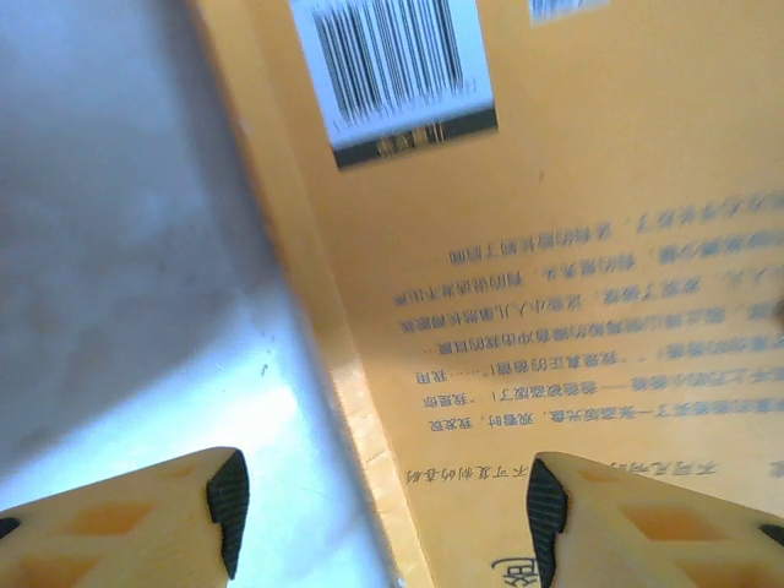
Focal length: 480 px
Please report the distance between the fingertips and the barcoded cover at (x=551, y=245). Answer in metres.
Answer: roughly 0.058 m
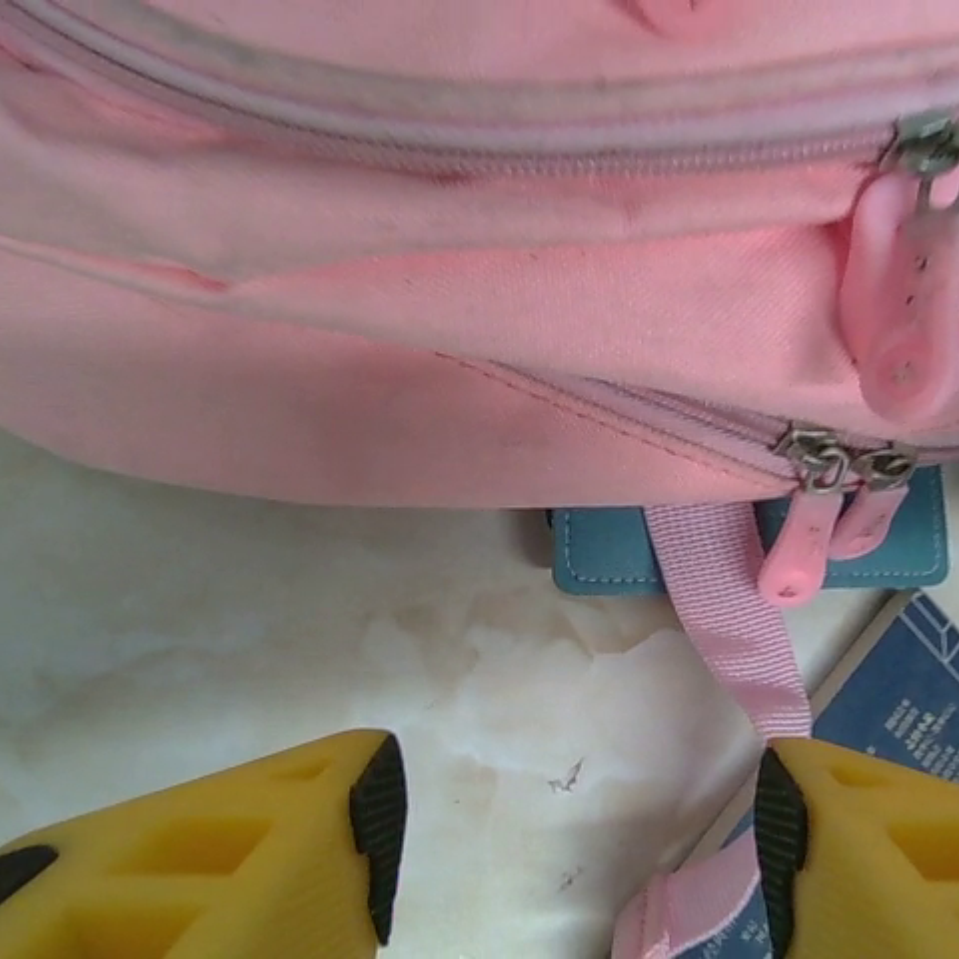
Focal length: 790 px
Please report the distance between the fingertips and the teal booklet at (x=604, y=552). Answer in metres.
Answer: roughly 0.083 m
